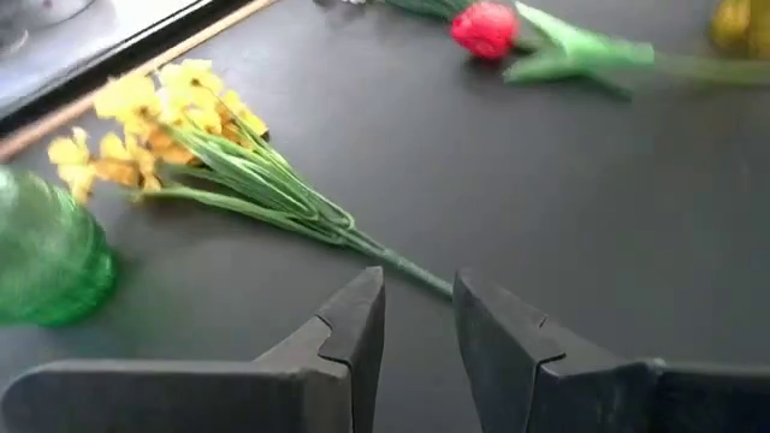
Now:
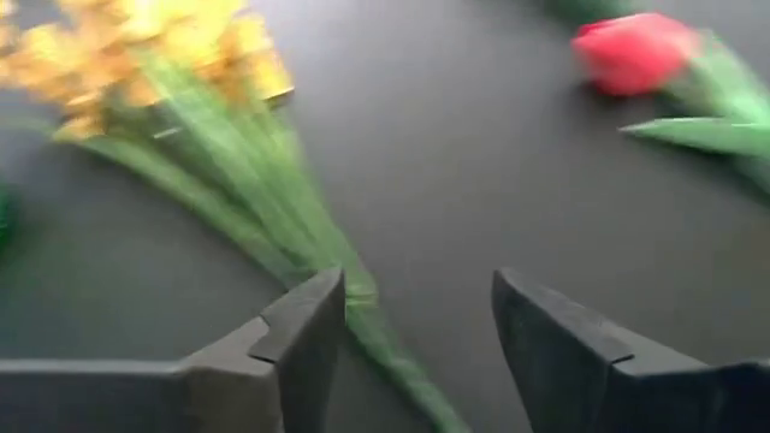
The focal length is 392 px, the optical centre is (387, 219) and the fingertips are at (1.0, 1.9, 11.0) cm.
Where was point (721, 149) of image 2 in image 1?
[567, 71]
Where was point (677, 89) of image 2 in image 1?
[524, 42]
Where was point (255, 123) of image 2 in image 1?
[252, 151]
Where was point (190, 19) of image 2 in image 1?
[192, 105]
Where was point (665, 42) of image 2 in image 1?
[501, 16]
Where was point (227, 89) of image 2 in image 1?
[229, 135]
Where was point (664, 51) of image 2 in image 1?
[503, 21]
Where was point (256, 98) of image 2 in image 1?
[250, 139]
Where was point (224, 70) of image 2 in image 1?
[224, 128]
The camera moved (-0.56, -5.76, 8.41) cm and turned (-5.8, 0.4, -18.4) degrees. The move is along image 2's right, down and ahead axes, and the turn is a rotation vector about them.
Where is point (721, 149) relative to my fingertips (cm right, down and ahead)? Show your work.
In image 1: (567, 71)
Lens distortion: small
Without the rotation = (567, 71) rotated by (5.8, -0.4, 18.4) degrees = (615, 93)
Parallax in x = 615 - 721 = -106 px
Pixels from centre = 615 - 387 = 228 px
Depth = (focal length · move right - pixels from centre · move ahead) / parallax = (392 · (-0.56) - 228 · 8.41) / (-106) = (-219.52 - 1917.48) / (-106) = -2137 / (-106) = 20.2 cm
Right of the camera ≈ 17.5 cm
Down from the camera ≈ -3.7 cm
Offset = (right, down, depth) - fingertips = (17.5, -3.7, 20.2) - (1.0, 1.9, 11.0) = (16.5, -5.6, 9.2) cm
Would closing now pinch that exact spot? no
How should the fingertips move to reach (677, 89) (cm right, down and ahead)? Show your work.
In image 1: (524, 42)
Lens distortion: small
Without the rotation = (524, 42) rotated by (5.8, -0.4, 18.4) degrees = (585, 49)
Parallax in x = 585 - 677 = -92 px
Pixels from centre = 585 - 387 = 198 px
Depth = (focal length · move right - pixels from centre · move ahead) / parallax = (392 · (-0.56) - 198 · 8.41) / (-92) = (-219.52 - 1665.18) / (-92) = -1884.7 / (-92) = 20.5 cm
Right of the camera ≈ 15.4 cm
Down from the camera ≈ -6.9 cm
Offset = (right, down, depth) - fingertips = (15.4, -6.9, 20.5) - (1.0, 1.9, 11.0) = (14.4, -8.8, 9.5) cm
Would closing now pinch that exact spot? no
